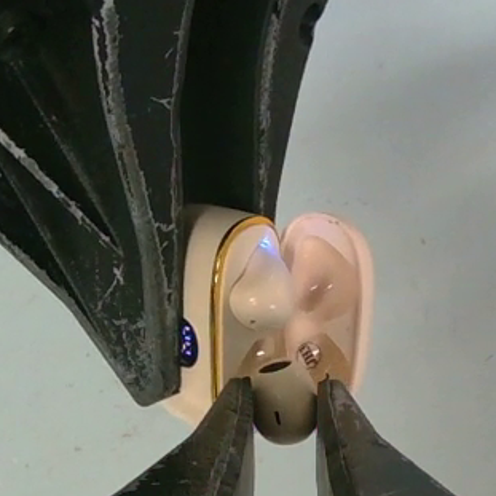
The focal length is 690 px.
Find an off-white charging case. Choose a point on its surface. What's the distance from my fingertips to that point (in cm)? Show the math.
Where the fingertips would meet: pixel (287, 395), depth ≈ 14.9 cm
Off-white charging case: pixel (276, 308), depth ≈ 14.5 cm
Forward = object depth - fingertip depth = 14.5 - 14.9 = -0.4 cm
Right of the fingertips ≈ -0.2 cm
Down from the fingertips ≈ -1.9 cm
Distance = sqrt(forward^2 + right^2 + down^2) = sqrt((-0.4)^2 + (-0.2)^2 + (-1.9)^2) = 2.0 cm
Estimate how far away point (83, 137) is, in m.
0.13
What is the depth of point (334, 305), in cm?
15.8
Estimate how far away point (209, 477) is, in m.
0.09
